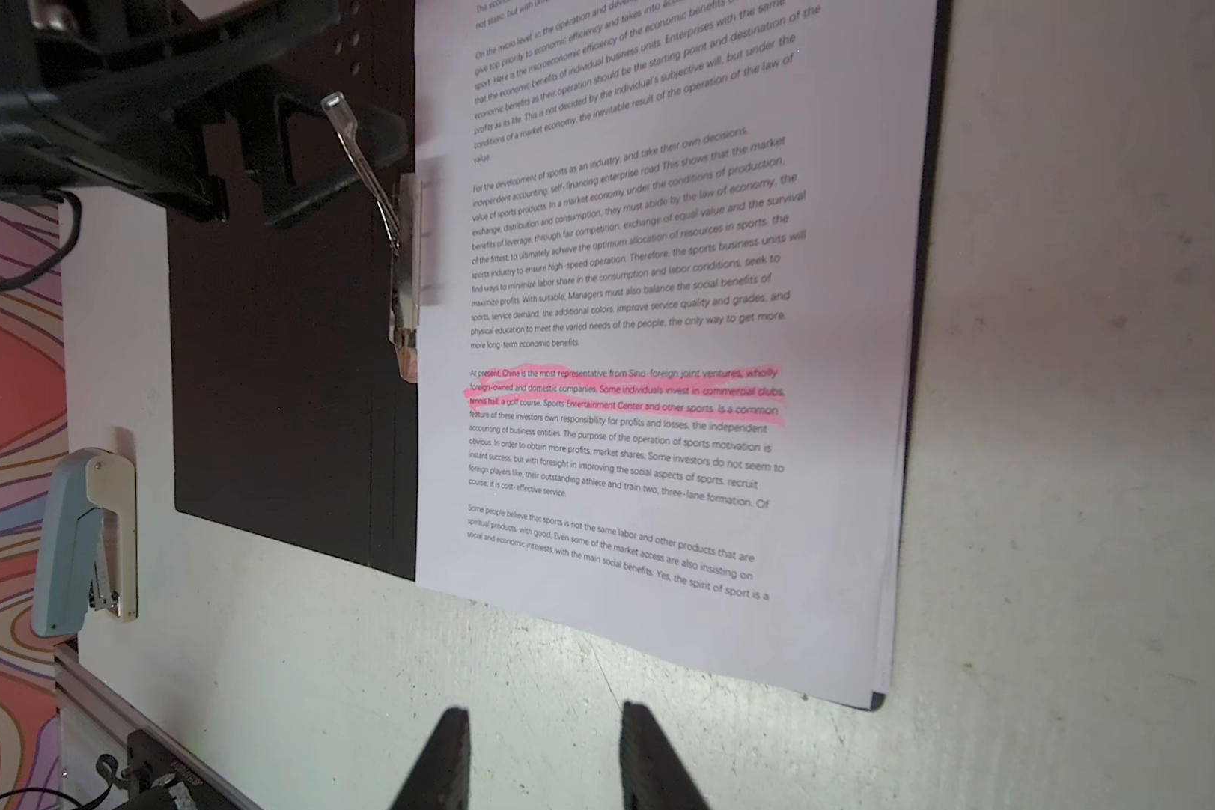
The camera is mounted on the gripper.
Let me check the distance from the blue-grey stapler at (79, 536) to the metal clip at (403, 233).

39.8 centimetres

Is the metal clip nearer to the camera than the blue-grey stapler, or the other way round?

The metal clip, I think.

